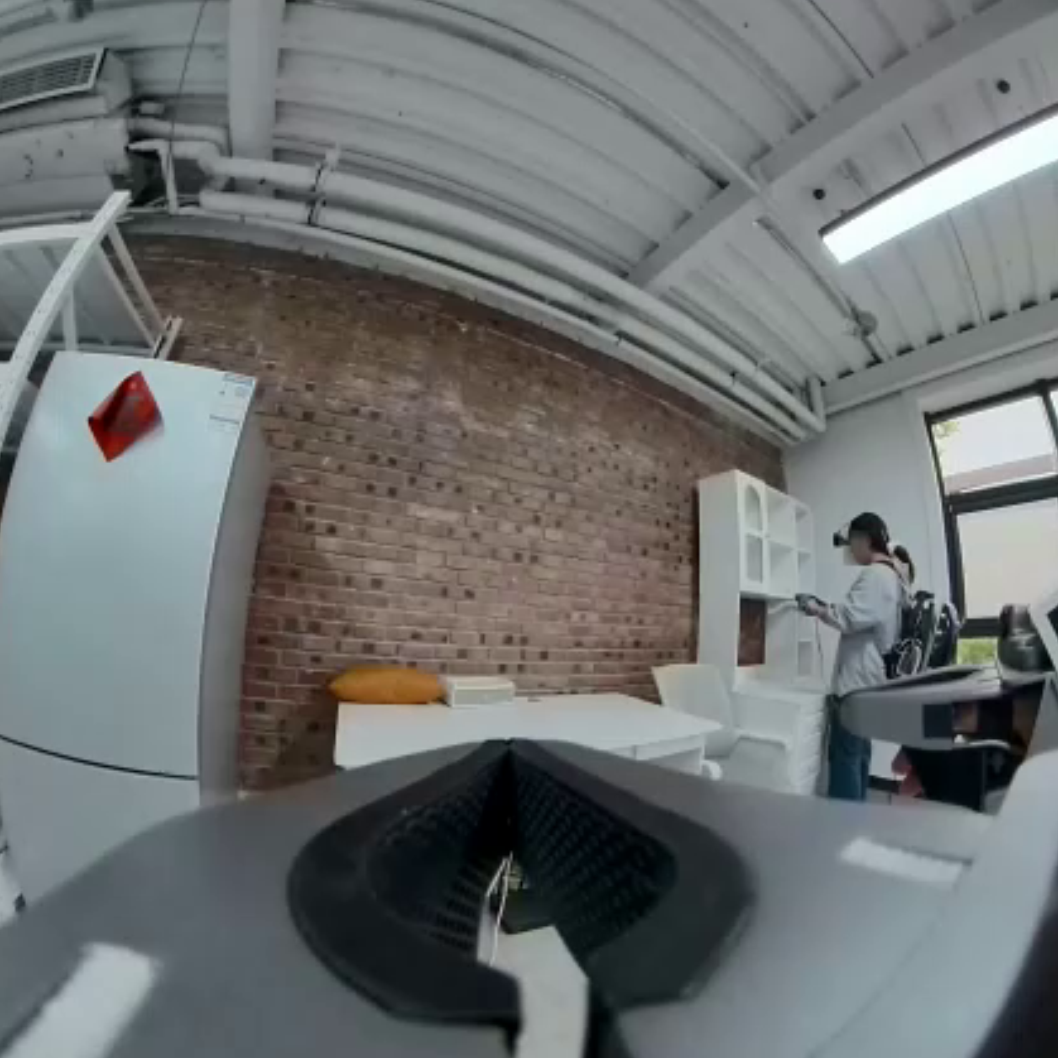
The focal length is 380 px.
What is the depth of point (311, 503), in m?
1.28
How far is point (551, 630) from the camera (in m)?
1.67
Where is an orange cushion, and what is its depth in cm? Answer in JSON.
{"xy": [392, 685], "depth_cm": 118.3}
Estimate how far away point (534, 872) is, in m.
0.09
